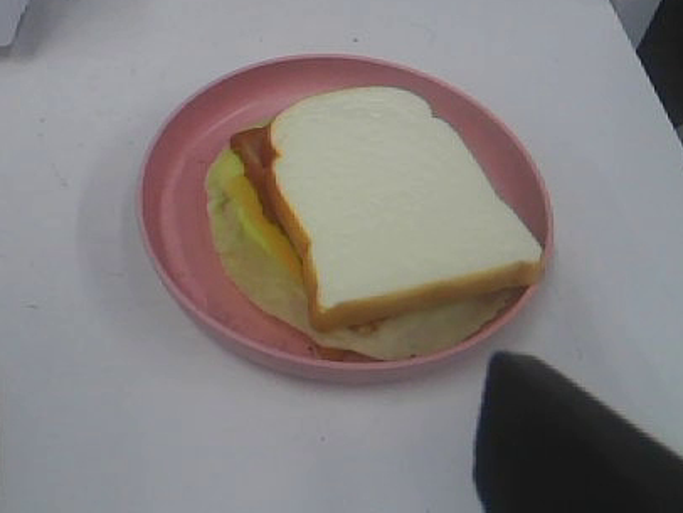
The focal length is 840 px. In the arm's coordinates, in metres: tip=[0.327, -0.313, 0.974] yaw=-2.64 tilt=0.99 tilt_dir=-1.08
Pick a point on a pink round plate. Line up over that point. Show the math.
Pink round plate: pixel (184, 246)
Going straight down, the gripper lands: below the picture
Error right in the picture: about -0.015 m
Error up in the picture: about 0.189 m
Picture right, in the arm's axes = (cos(yaw), sin(yaw)) = (cos(-2.64), sin(-2.64)) = (-0.877, -0.481)
Picture up, in the arm's axes = (-sin(yaw), cos(yaw)) = (0.481, -0.877)
Move = error right * picture right + error up * picture up = -0.015 * (-0.877, -0.481) + 0.189 * (0.481, -0.877) = (0.104, -0.159) m
New position = tip + move = (0.327, -0.313) + (0.104, -0.159) = (0.431, -0.472) m
Distance to move = sqrt(0.104^2 + (-0.159)^2) = 0.190 m
Already lined up (within 0.02 m)? 0.190 >= 0.02, so no
